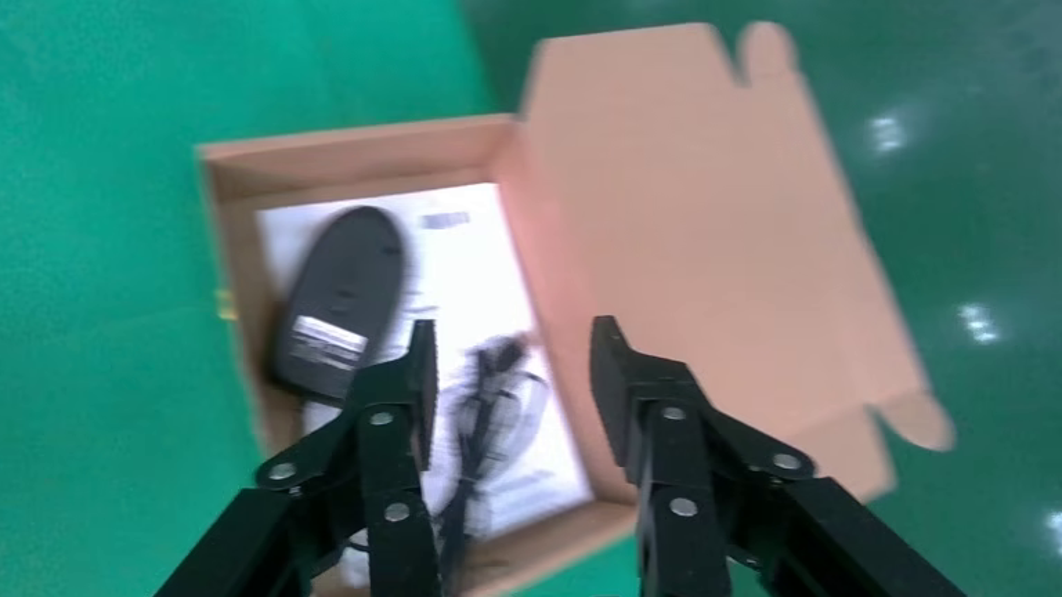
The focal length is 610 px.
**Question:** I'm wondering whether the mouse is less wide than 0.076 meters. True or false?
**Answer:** True

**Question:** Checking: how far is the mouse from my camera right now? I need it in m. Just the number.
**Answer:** 0.306

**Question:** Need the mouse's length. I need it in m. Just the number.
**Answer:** 0.106

